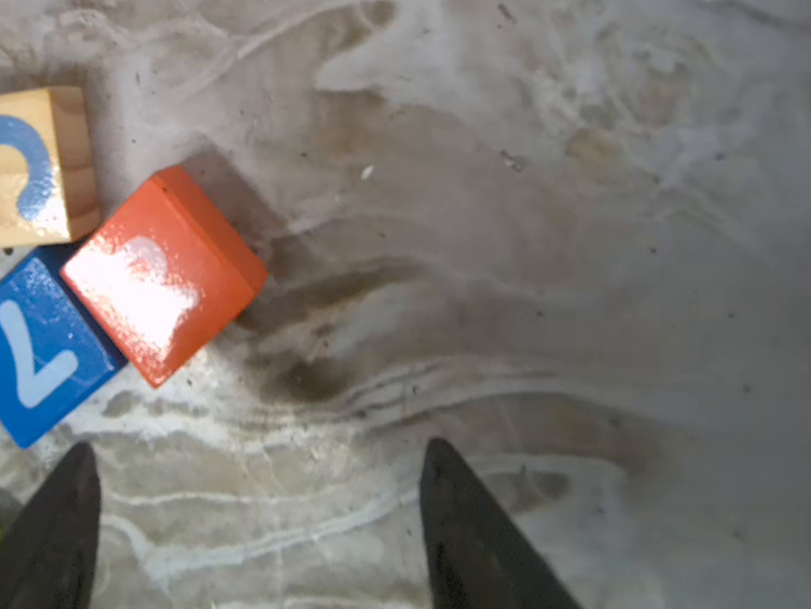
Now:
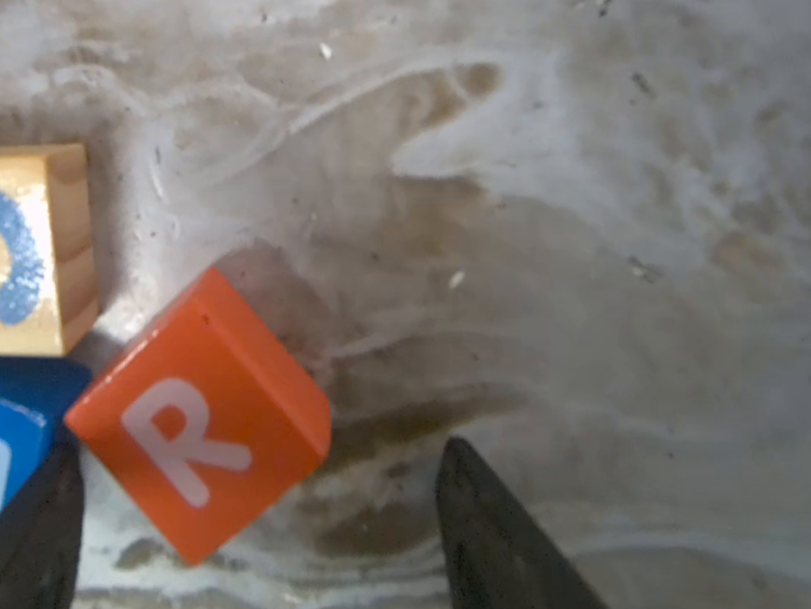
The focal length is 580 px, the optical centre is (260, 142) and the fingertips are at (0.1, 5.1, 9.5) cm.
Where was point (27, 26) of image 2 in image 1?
out of view
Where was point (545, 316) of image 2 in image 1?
[437, 200]
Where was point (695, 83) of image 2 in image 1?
[547, 10]
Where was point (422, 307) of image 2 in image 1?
[340, 195]
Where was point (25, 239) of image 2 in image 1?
[39, 156]
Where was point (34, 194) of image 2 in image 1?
[45, 122]
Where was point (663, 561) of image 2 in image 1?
[537, 404]
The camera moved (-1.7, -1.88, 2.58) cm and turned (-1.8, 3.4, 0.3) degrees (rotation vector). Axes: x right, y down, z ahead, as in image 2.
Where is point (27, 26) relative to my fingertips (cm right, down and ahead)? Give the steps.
In image 1: out of view, so can't triangulate
Estimated depth: about 9.9 cm
Right of the camera: about -4.0 cm
Down from the camera: about -1.8 cm
From the fingertips = (right, down, depth) - fingertips = (-4.0, -1.8, 9.9) - (0.1, 5.1, 9.5) = (-4.1, -6.9, 0.4) cm
Is that point where the fingertips would close? no
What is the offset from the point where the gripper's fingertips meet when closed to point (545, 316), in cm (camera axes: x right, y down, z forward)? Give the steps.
In image 1: (437, 200)
Lens distortion: small
With the camera's turn undone = (437, 200) rotated by (1.8, -3.4, -0.3) degrees = (400, 180)
Parallax in x = 400 - 545 = -145 px
Pixels from centre = 400 - 260 = 140 px
Depth = (focal length * move right - pixels from centre * move ahead) / parallax = (580 * (-1.7) - 140 * 2.58) / (-145) = (-986 - 361.2) / (-145) = -1347.2 / (-145) = 9.3 cm
Right of the camera: about 4.6 cm
Down from the camera: about 2.6 cm
From the fingertips = (right, down, depth) - fingertips = (4.6, 2.6, 9.3) - (0.1, 5.1, 9.5) = (4.5, -2.5, -0.2) cm
Is that point where the fingertips would close? no
